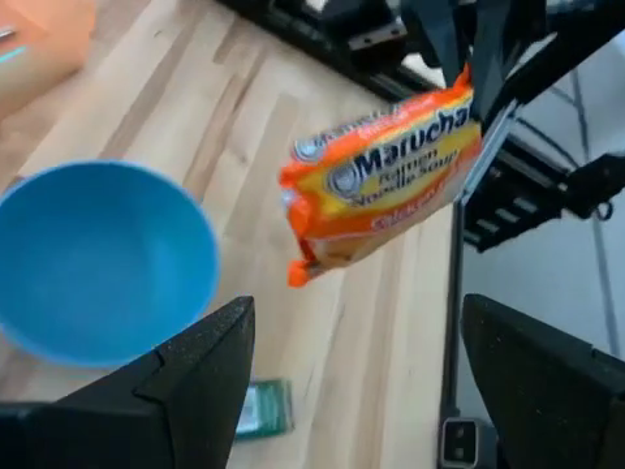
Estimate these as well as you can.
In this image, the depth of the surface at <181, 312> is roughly 32 centimeters.
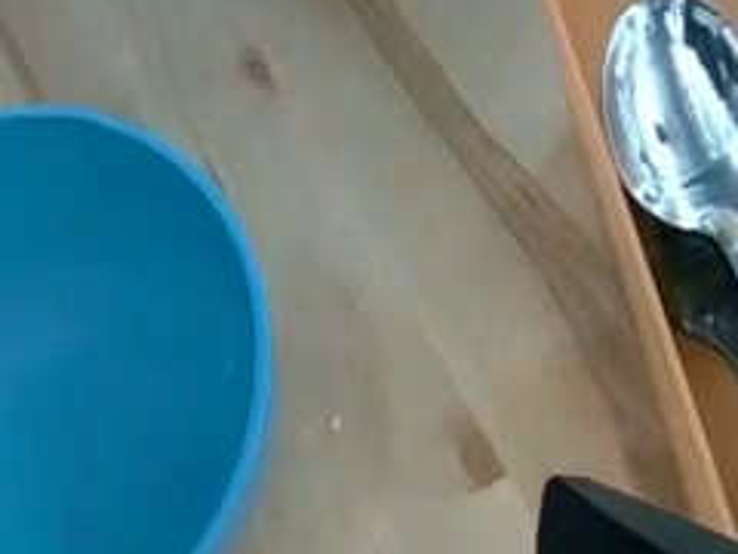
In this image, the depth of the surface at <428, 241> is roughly 30 centimeters.
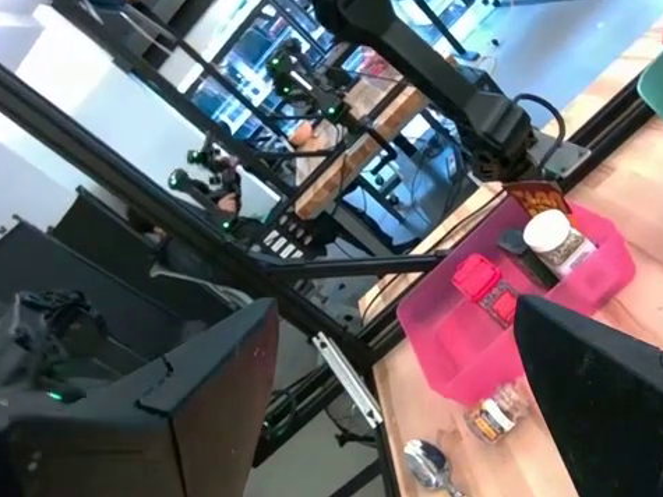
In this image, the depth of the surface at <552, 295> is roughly 44 centimeters.
